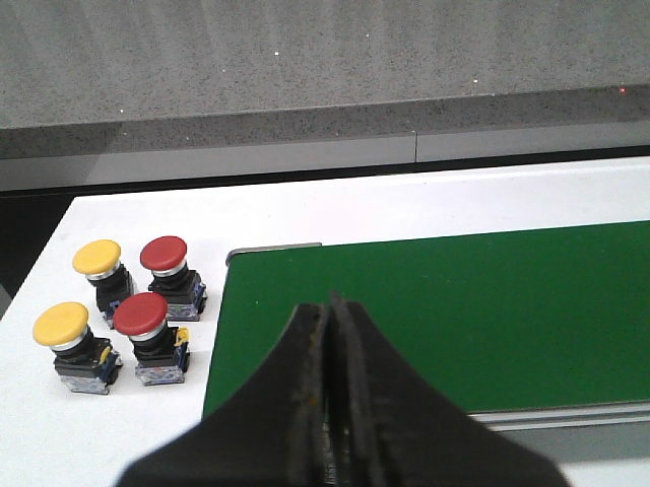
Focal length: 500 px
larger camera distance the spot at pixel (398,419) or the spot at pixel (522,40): the spot at pixel (522,40)
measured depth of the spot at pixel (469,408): 29.2 cm
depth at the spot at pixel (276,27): 72.3 cm
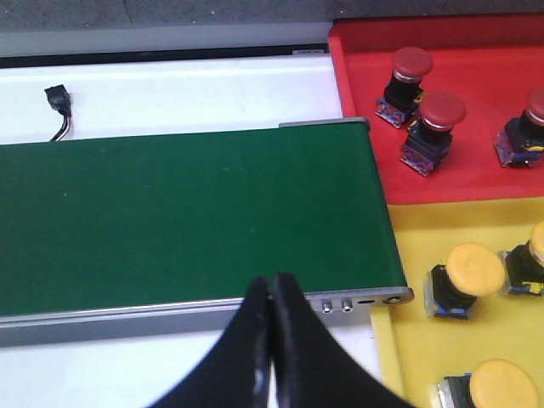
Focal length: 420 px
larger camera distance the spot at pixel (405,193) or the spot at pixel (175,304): the spot at pixel (405,193)
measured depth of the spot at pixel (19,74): 50.4 cm
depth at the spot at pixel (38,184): 33.4 cm
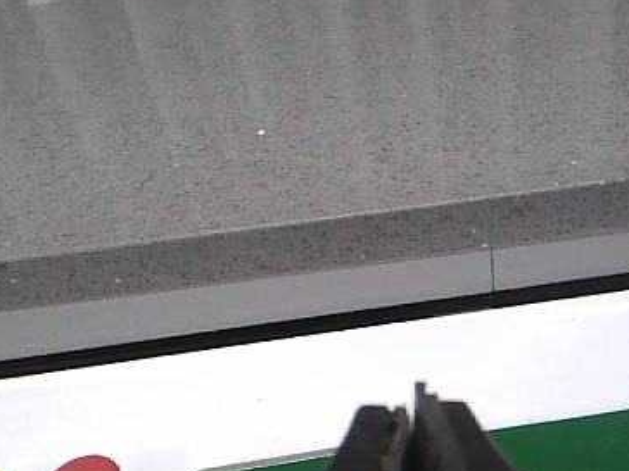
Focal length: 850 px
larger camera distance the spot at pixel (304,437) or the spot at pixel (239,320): the spot at pixel (239,320)
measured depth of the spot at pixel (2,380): 64.2 cm
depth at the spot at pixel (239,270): 59.5 cm
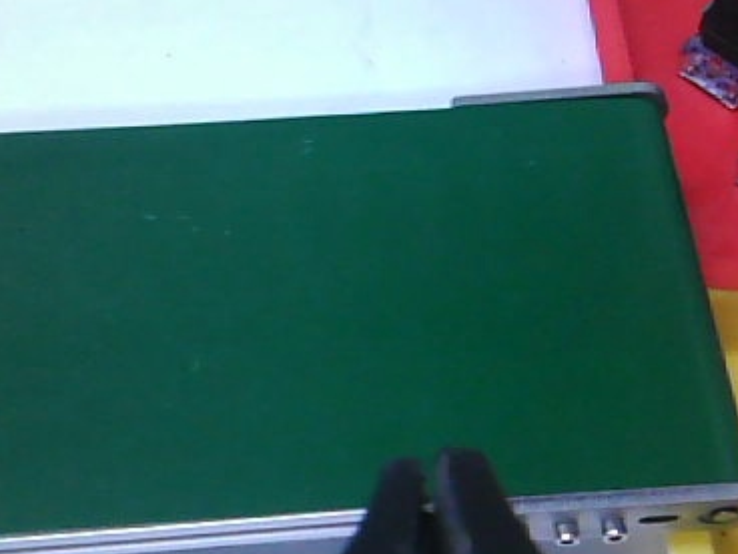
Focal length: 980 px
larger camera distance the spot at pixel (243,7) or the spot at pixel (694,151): the spot at pixel (243,7)
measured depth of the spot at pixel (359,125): 35.7 cm
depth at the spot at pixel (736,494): 27.6 cm
